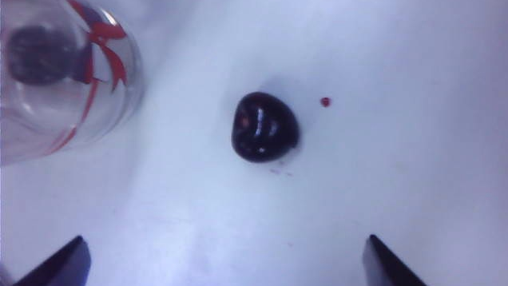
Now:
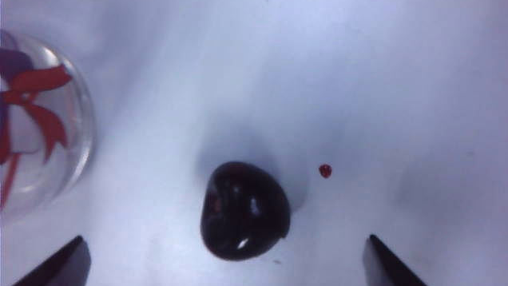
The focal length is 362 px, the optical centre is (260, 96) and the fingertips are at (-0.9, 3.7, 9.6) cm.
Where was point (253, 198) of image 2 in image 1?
[271, 119]
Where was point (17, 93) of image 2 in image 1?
[95, 35]
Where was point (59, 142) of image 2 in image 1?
[121, 79]
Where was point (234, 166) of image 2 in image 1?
[257, 94]
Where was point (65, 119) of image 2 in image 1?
[125, 63]
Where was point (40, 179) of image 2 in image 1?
[107, 105]
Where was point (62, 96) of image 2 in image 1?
[122, 46]
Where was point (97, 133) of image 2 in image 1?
[145, 79]
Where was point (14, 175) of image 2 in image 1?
[94, 95]
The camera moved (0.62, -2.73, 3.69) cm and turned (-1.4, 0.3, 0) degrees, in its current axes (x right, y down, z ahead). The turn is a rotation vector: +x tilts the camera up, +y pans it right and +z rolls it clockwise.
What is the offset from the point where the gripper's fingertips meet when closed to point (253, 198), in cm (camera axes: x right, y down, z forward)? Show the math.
In image 1: (271, 119)
Lens distortion: small
Without the rotation = (271, 119) rotated by (1.4, -0.3, 0) degrees = (269, 110)
Parallax in y = 110 - 198 = -88 px
Pixels from centre = 110 - 96 = 14 px
Depth = (focal length × move down - pixels from centre × move ahead) / parallax = (362 × (-2.73) - 14 × 3.69) / (-88) = (-988.26 - 51.66) / (-88) = -1039.92 / (-88) = 11.8 cm
Right of the camera = (x - centre x) × depth / focal length = (253 - 260) × 11.8 / 362 = -0.2 cm
Down from the camera = (y - centre y) × depth / focal length = (198 - 96) × 11.8 / 362 = 3.3 cm
Offset = (right, down, depth) - fingertips = (-0.2, 3.3, 11.8) - (-0.9, 3.7, 9.6) = (0.7, -0.4, 2.2) cm
Is that point where the fingertips would close? no
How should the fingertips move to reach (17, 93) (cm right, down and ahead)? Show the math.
In image 1: (95, 35)
Lens distortion: small
Without the rotation = (95, 35) rotated by (1.4, -0.3, 0) degrees = (92, 26)
Parallax in x = 92 - 17 = 75 px
Pixels from centre = 92 - 260 = -168 px
Depth = (focal length × move right - pixels from centre × move ahead) / parallax = (362 × 0.62 - (-168) × 3.69) / 75 = (224.44 - (-619.92)) / 75 = 844.36 / 75 = 11.3 cm
Right of the camera = (x - centre x) × depth / focal length = (17 - 260) × 11.3 / 362 = -7.6 cm
Down from the camera = (y - centre y) × depth / focal length = (93 - 96) × 11.3 / 362 = -0.1 cm
Offset = (right, down, depth) - fingertips = (-7.6, -0.1, 11.3) - (-0.9, 3.7, 9.6) = (-6.7, -3.8, 1.7) cm
Is that point where the fingertips would close? no
